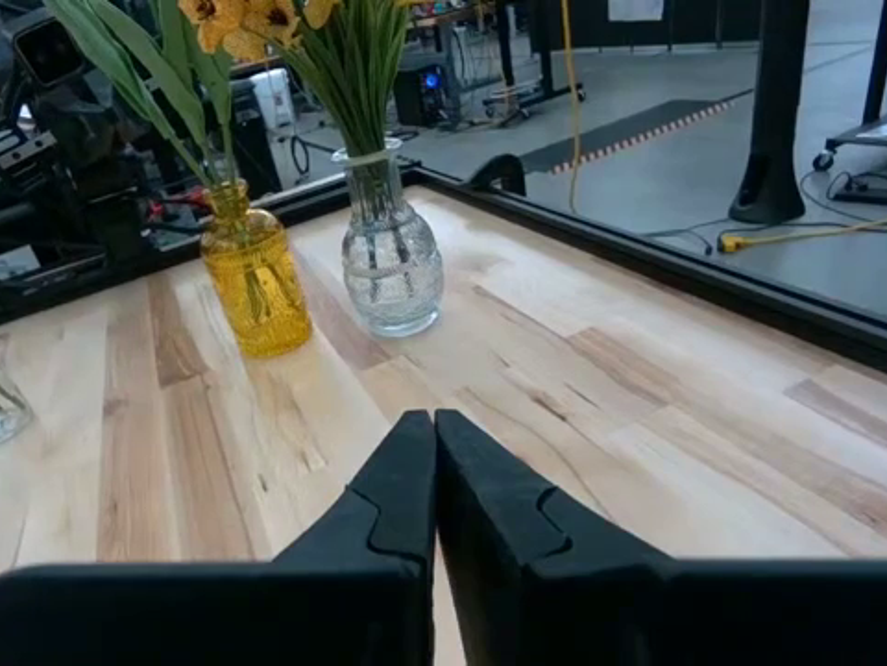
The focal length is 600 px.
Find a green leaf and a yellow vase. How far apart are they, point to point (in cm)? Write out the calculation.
Green leaf: pixel (132, 36), depth ≈ 34.6 cm
Yellow vase: pixel (243, 243), depth ≈ 42.9 cm
Gap across the image ≈ 11.9 cm
Depth gap = 42.9 - 34.6 = 8.3 cm
Distance = √(gap across the image² + depth gap²) = √(11.9² + 8.3²) = 14.5 cm
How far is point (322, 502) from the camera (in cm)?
31.5
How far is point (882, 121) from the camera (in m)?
2.771
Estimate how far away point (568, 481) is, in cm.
28.9
